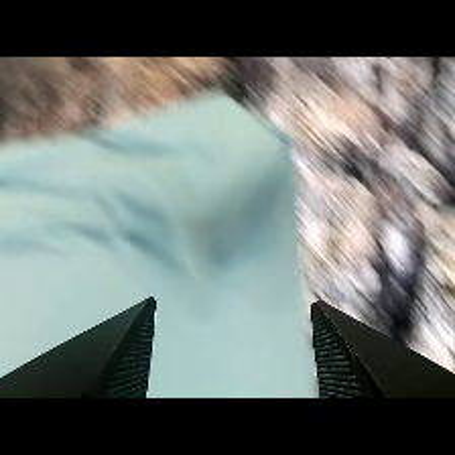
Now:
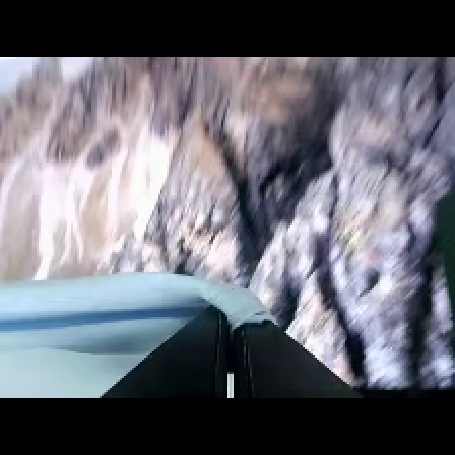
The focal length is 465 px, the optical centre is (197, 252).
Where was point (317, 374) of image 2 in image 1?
on the gripper
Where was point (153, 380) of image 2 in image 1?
on the gripper
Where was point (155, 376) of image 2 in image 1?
on the gripper
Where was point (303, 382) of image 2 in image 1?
on the gripper
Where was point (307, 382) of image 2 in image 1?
on the gripper
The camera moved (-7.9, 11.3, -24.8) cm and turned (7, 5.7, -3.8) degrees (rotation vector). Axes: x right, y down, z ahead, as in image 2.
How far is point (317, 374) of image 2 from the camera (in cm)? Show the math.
Match in image 1: it moves with the camera, so can't triangulate
Depth ≈ 11.3 cm
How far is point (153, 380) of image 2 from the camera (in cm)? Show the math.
Match in image 1: it moves with the camera, so can't triangulate
Depth ≈ 11.0 cm
